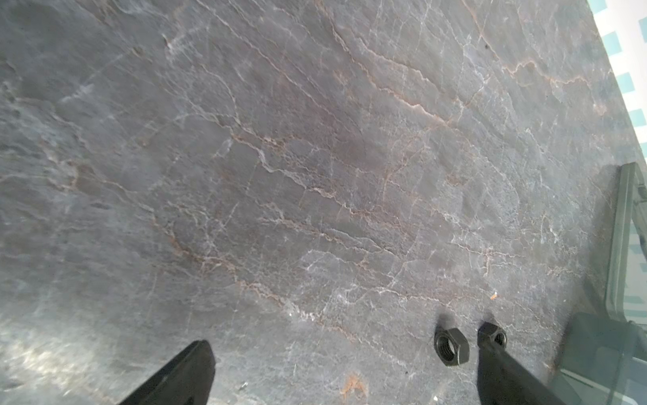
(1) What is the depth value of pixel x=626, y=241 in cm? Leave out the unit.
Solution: 26.3
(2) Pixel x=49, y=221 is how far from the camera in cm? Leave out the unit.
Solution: 10.9
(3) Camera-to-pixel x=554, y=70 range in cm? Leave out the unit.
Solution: 25.6
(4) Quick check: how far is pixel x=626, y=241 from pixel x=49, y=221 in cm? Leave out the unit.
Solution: 45.8
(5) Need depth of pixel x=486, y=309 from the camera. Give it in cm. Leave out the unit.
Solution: 21.1
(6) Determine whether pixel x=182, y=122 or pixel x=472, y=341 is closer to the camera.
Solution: pixel x=182, y=122
